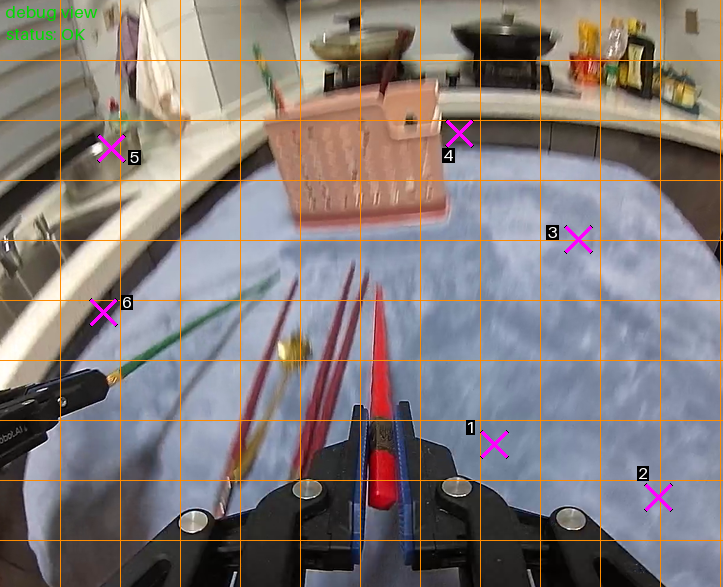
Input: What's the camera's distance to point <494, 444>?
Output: 191 mm from the camera.
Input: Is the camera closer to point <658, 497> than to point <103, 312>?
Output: yes
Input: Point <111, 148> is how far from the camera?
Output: Its depth is about 696 mm.
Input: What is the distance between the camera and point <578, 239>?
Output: I'd estimate 317 mm.
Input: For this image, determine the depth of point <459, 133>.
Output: It's roughly 793 mm from the lens.
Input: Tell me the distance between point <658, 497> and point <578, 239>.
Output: ~255 mm
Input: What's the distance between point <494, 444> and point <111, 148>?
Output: The distance is about 964 mm.
